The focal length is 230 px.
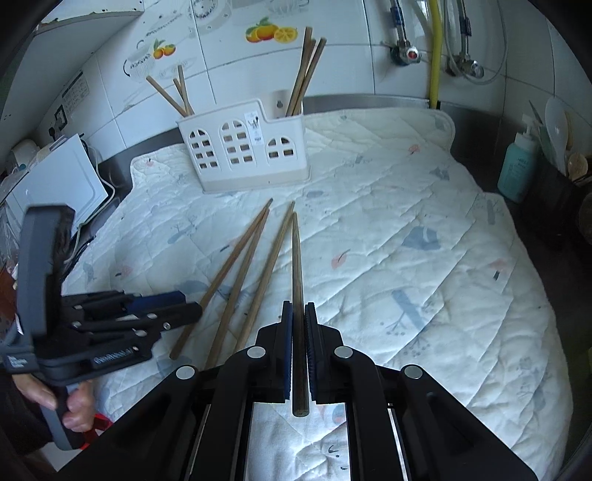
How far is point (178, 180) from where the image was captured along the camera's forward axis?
1.463 feet

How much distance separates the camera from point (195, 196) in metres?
0.37

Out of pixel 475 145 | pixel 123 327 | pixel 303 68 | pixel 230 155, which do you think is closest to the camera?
pixel 123 327

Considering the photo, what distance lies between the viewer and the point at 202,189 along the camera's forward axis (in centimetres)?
38.6

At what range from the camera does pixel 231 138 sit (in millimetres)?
291

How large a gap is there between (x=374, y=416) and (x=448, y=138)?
0.50 m

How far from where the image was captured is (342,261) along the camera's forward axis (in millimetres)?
220

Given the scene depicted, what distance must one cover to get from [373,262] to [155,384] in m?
0.24

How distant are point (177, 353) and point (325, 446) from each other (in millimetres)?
147

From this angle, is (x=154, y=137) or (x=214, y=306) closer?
(x=214, y=306)

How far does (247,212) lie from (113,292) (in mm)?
202

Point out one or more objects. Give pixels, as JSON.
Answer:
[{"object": "single chopstick", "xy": [296, 266]}, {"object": "teal pump bottle", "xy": [516, 170]}, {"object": "tiled wall", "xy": [351, 55]}]

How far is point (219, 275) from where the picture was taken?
0.23 meters

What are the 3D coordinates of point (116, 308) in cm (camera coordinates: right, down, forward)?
(-15.9, 5.0, 15.2)

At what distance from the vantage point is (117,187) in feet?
1.82

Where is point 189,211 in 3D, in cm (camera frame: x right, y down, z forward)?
(-17.1, -6.5, 33.9)

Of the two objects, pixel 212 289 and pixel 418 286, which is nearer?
pixel 418 286

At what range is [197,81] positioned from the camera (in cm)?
35.5
